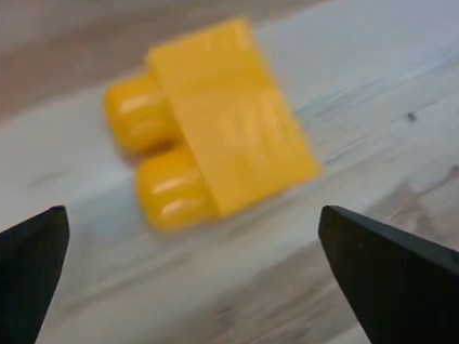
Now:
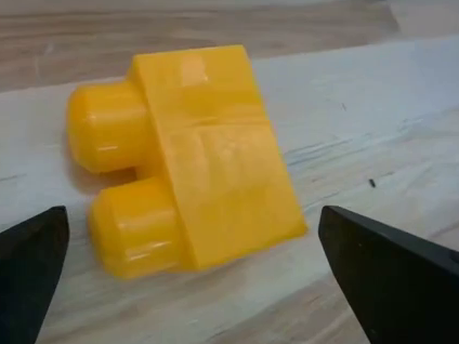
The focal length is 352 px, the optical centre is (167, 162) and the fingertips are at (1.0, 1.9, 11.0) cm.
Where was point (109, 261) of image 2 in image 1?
[152, 219]
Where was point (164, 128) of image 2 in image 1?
[179, 108]
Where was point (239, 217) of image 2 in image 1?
[253, 171]
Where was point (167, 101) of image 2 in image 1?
[180, 85]
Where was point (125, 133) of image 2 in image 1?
[152, 117]
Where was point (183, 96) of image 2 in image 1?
[193, 78]
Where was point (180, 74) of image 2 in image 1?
[188, 59]
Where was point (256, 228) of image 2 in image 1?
[269, 178]
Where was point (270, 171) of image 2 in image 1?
[277, 128]
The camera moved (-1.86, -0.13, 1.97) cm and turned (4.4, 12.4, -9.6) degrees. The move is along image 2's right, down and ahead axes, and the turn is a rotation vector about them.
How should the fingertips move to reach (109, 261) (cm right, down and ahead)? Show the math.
Same point in image 1: (152, 219)
Lens distortion: small
With the camera's turn undone = (152, 219) rotated by (-4.4, -12.4, 9.6) degrees = (61, 240)
Parallax in x = 61 - 109 = -48 px
Pixels from centre = 61 - 167 = -106 px
Depth = (focal length × move right - pixels from centre × move ahead) / parallax = (352 × (-1.86) - (-106) × 1.97) / (-48) = (-654.72 - (-208.82)) / (-48) = -445.9 / (-48) = 9.3 cm
Right of the camera = (x - centre x) × depth / focal length = (109 - 167) × 9.3 / 352 = -1.5 cm
Down from the camera = (y - centre y) × depth / focal length = (261 - 162) × 9.3 / 352 = 2.6 cm
Offset = (right, down, depth) - fingertips = (-1.5, 2.6, 9.3) - (1.0, 1.9, 11.0) = (-2.5, 0.7, -1.7) cm
Is that point where the fingertips would close? maybe
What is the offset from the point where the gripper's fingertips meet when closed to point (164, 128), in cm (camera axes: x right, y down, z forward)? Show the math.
Same point in image 1: (179, 108)
Lens distortion: small
With the camera's turn undone = (179, 108) rotated by (-4.4, -12.4, 9.6) degrees = (109, 131)
Parallax in x = 109 - 164 = -55 px
Pixels from centre = 109 - 167 = -58 px
Depth = (focal length × move right - pixels from centre × move ahead) / parallax = (352 × (-1.86) - (-58) × 1.97) / (-55) = (-654.72 - (-114.26)) / (-55) = -540.46 / (-55) = 9.8 cm
Right of the camera = (x - centre x) × depth / focal length = (164 - 167) × 9.8 / 352 = -0.1 cm
Down from the camera = (y - centre y) × depth / focal length = (128 - 162) × 9.8 / 352 = -0.9 cm
Offset = (right, down, depth) - fingertips = (-0.1, -0.9, 9.8) - (1.0, 1.9, 11.0) = (-1.1, -2.8, -1.2) cm
Is that point where the fingertips would close? no
